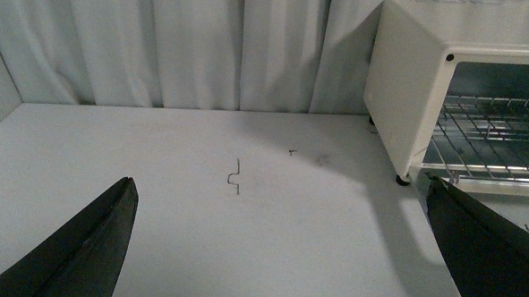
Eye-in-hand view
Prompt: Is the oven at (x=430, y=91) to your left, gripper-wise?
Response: no

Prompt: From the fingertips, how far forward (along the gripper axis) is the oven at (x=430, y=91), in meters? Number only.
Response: 0.244

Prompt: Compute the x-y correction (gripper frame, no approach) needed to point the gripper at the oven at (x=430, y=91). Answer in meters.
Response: 0.185 to the right; 0.100 down

